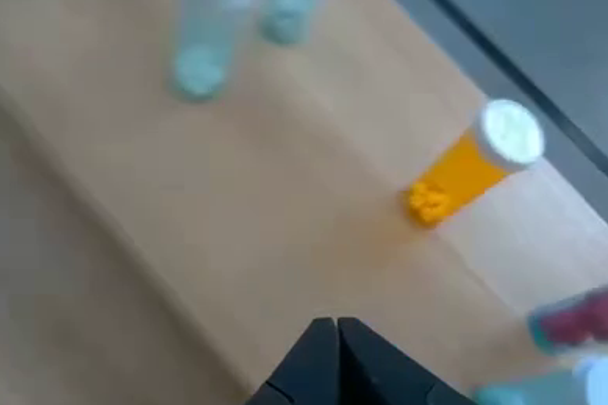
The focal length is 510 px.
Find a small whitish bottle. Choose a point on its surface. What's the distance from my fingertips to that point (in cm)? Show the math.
Where the fingertips would meet: pixel (343, 337), depth ~ 10.9 cm
Small whitish bottle: pixel (199, 41), depth ~ 18.8 cm
Forward = object depth - fingertip depth = 18.8 - 10.9 = 7.9 cm
Right of the fingertips ~ -4.6 cm
Down from the fingertips ~ -9.7 cm
Distance = sqrt(forward**2 + right**2 + down**2) = sqrt(7.9**2 + (-4.6)**2 + (-9.7)**2) = 13.3 cm
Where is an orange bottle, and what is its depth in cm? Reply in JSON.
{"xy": [500, 146], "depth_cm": 17.4}
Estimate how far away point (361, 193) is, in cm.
22.6
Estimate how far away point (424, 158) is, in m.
0.245
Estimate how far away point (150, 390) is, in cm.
21.5
